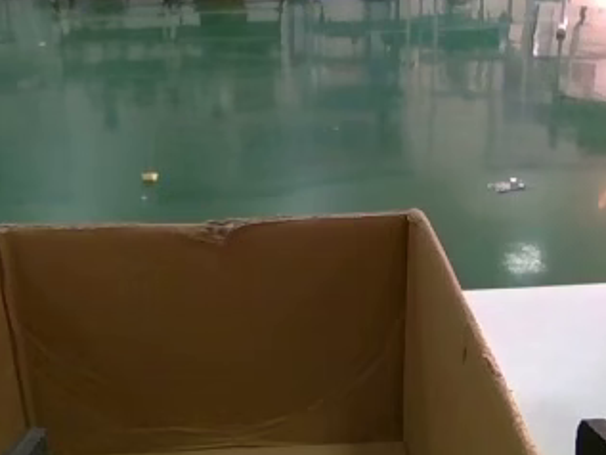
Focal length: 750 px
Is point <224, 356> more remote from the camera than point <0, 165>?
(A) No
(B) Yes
A
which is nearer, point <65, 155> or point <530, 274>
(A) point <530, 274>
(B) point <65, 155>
A
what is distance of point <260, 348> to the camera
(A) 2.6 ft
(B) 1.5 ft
B
